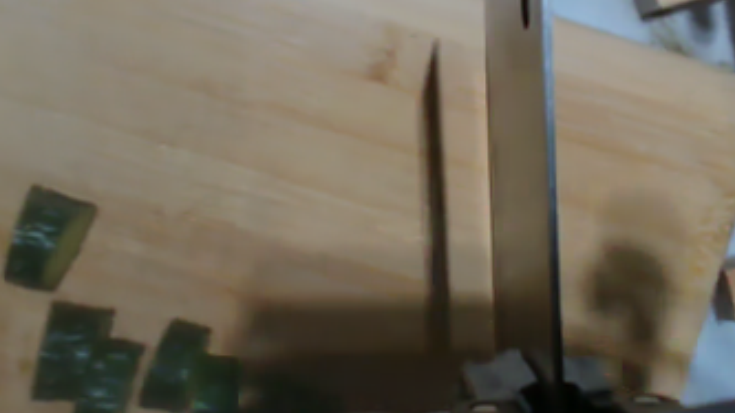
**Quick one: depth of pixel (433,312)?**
33.5 cm.

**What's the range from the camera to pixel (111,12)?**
31.8 cm.

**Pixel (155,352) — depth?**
31.9 cm.

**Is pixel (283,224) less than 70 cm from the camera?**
Yes.

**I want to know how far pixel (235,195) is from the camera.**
32.6 cm.

